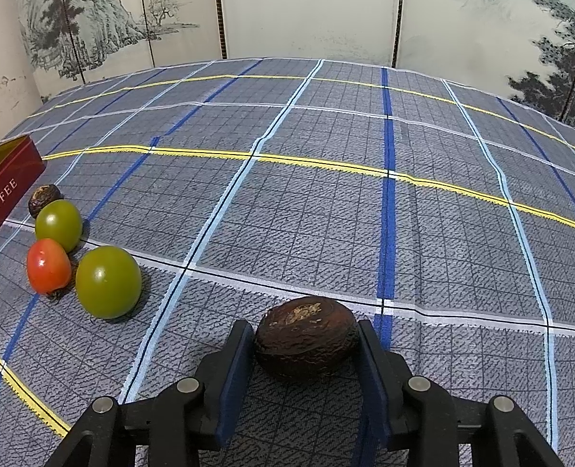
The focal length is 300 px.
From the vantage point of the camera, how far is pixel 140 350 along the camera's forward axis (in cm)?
12.2

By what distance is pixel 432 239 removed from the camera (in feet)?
0.528

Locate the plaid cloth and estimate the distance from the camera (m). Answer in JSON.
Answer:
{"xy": [351, 216], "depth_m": 0.176}

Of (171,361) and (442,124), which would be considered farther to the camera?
(442,124)

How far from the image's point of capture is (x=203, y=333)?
0.421ft

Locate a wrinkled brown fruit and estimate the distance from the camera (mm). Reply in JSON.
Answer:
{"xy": [306, 343], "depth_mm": 97}

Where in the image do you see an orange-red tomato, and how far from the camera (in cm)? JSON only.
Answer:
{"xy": [48, 265], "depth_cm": 12.9}

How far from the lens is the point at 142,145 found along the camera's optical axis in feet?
0.854

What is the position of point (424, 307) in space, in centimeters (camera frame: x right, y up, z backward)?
(6.7, -3.6, -13.0)

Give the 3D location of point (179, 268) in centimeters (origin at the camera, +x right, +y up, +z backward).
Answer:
(-6.0, -1.9, -15.5)

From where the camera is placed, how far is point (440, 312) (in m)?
0.127

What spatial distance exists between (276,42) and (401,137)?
679 millimetres

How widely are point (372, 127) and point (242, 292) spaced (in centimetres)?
20.0

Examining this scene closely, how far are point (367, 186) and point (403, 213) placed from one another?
33 millimetres

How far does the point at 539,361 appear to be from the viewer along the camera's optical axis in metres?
0.100

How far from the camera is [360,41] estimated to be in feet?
2.170

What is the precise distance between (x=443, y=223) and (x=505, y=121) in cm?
28.3

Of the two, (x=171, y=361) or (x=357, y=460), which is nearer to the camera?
(x=357, y=460)

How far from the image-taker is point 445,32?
0.545 meters
